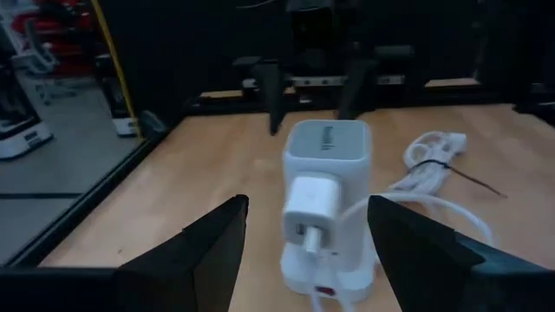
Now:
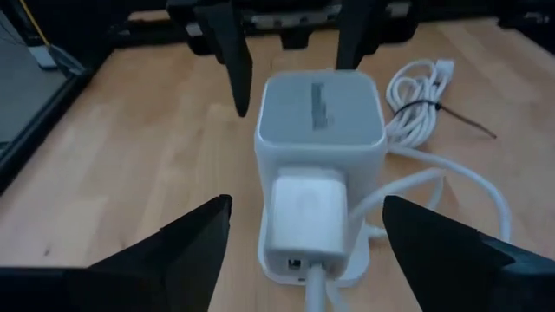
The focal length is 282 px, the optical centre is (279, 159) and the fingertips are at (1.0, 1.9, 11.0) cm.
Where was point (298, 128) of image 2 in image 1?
[311, 149]
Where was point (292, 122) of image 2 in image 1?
[308, 144]
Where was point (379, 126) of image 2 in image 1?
[362, 148]
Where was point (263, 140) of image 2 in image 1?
[288, 154]
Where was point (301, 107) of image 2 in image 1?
[315, 138]
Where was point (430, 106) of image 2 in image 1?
[438, 165]
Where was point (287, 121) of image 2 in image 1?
[304, 144]
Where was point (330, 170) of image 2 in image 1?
[329, 174]
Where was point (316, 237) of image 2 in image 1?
[314, 208]
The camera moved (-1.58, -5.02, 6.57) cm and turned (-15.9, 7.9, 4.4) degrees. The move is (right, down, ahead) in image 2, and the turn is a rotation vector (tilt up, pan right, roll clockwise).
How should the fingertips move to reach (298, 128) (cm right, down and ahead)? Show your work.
Match in image 1: (311, 149)
Lens distortion: small
Corrected for the turn = (311, 149) rotated by (15.9, -7.9, -4.4) degrees = (268, 67)
Shift in y = 67 - 128 = -61 px
Pixels from centre = 67 - 159 = -92 px
Depth = (focal length * move down - pixels from centre * move ahead) / shift = (282 * (-5.02) - (-92) * 6.57) / (-61) = (-1415.64 - (-604.44)) / (-61) = -811.2 / (-61) = 13.3 cm
Right of the camera = (x - centre x) * depth / focal length = (298 - 279) * 13.3 / 282 = 0.9 cm
Down from the camera = (y - centre y) * depth / focal length = (128 - 159) * 13.3 / 282 = -1.5 cm
From the fingertips = (right, down, depth) - fingertips = (0.9, -1.5, 13.3) - (1.0, 1.9, 11.0) = (-0.1, -3.4, 2.3) cm
Between the fingers? no
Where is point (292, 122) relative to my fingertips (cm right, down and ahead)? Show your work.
Match in image 1: (308, 144)
Lens distortion: small
Corrected for the turn = (308, 144) rotated by (15.9, -7.9, -4.4) degrees = (265, 62)
Shift in y = 62 - 122 = -60 px
Pixels from centre = 62 - 159 = -97 px
Depth = (focal length * move down - pixels from centre * move ahead) / shift = (282 * (-5.02) - (-97) * 6.57) / (-60) = (-1415.64 - (-637.29)) / (-60) = -778.35 / (-60) = 13.0 cm
Right of the camera = (x - centre x) * depth / focal length = (292 - 279) * 13.0 / 282 = 0.6 cm
Down from the camera = (y - centre y) * depth / focal length = (122 - 159) * 13.0 / 282 = -1.7 cm
From the fingertips = (right, down, depth) - fingertips = (0.6, -1.7, 13.0) - (1.0, 1.9, 11.0) = (-0.4, -3.6, 2.0) cm
Between the fingers? no
